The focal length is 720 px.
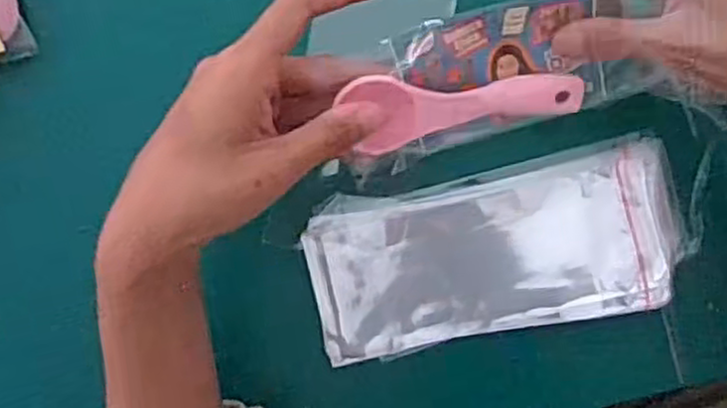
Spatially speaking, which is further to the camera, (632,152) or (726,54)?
(632,152)

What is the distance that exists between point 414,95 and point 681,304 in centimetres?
19.3

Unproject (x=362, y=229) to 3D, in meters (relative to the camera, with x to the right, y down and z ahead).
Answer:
(0.000, 0.014, 0.387)

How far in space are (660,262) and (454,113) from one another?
13.9 cm

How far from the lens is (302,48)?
1.293 ft

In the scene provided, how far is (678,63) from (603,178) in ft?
0.30

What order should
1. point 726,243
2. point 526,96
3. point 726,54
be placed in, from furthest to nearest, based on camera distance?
point 726,243 → point 526,96 → point 726,54

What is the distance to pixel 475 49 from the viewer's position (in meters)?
0.32

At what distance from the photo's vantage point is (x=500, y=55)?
12.64 inches

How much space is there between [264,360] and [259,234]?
68 millimetres

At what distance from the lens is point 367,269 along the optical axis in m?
0.39

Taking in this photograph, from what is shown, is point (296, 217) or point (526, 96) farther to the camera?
point (296, 217)

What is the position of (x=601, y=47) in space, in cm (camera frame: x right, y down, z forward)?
(10.4, -6.9, 30.9)

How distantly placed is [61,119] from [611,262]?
0.978 feet

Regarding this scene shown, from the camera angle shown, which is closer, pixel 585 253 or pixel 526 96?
pixel 526 96

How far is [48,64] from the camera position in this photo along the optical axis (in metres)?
0.41

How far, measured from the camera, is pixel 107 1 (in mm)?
407

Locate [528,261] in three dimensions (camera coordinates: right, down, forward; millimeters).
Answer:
(91, 32, 389)

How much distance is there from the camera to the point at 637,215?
36.9 centimetres

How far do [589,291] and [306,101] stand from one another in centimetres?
18.2

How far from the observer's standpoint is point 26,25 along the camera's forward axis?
40.1 centimetres

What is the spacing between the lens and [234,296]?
39.5cm

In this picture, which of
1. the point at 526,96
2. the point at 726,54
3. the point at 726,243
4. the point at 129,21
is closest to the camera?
the point at 726,54
